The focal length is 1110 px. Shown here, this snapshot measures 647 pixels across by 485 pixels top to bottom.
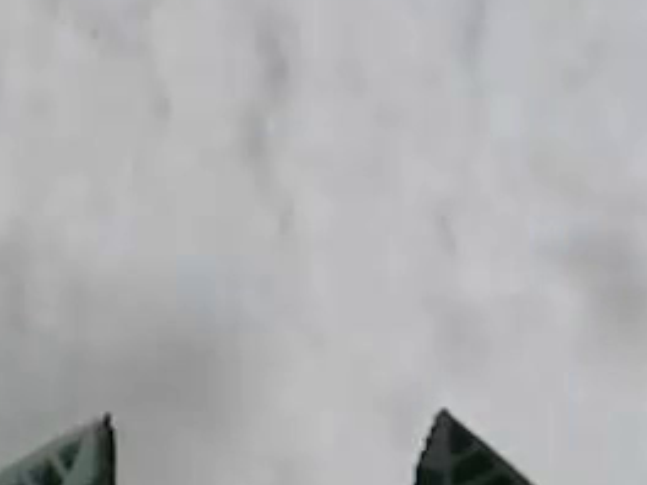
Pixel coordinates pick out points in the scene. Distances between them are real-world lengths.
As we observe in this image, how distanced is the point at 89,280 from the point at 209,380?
0.073 ft

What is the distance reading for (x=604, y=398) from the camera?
155 mm

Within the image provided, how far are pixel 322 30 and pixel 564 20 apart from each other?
0.03m

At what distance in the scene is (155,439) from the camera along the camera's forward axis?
0.507 ft

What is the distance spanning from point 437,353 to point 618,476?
0.091 ft

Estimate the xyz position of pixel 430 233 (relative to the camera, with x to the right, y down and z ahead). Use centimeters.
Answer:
(1.4, -0.1, 15.6)

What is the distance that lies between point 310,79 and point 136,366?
0.05 meters

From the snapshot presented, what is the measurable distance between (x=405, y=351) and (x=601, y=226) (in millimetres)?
31

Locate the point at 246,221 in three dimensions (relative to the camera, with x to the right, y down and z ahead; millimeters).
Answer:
(-11, -3, 156)

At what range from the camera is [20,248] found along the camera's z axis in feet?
0.51

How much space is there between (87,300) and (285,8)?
50 millimetres

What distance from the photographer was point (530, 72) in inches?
6.17

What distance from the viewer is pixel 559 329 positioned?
15.5cm

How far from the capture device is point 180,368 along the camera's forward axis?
15.5 centimetres

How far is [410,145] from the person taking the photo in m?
0.16

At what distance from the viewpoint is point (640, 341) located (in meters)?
0.15

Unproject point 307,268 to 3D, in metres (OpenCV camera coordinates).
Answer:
(-0.002, 0.004, 0.156)

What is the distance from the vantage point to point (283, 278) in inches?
6.13
